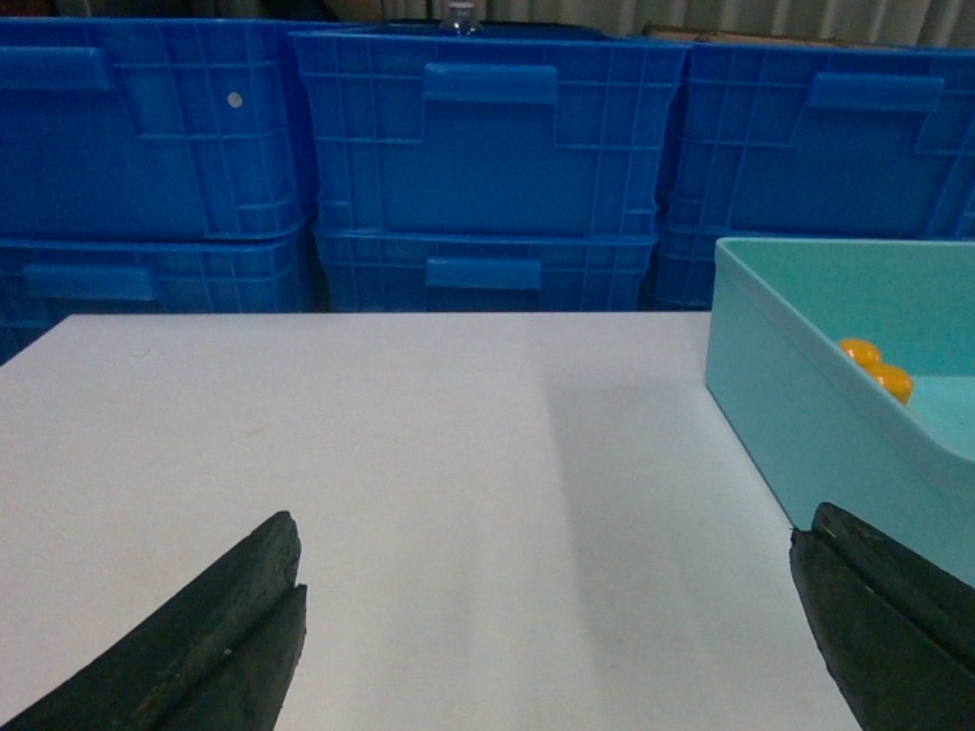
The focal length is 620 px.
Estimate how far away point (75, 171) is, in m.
0.470
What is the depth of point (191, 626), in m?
0.073
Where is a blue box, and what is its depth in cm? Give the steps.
Pixel: (520, 136)
Opposite edges: (314, 129), (662, 136)
Apparent size = √((662 - 314)² + (136 - 129)²) = 348 px
Physical size ≈ 28.3 cm
Distance = focal length · physical size / apparent size = 620 · 28.3 / 348 = 50.4 cm
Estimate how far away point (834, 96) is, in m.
0.506
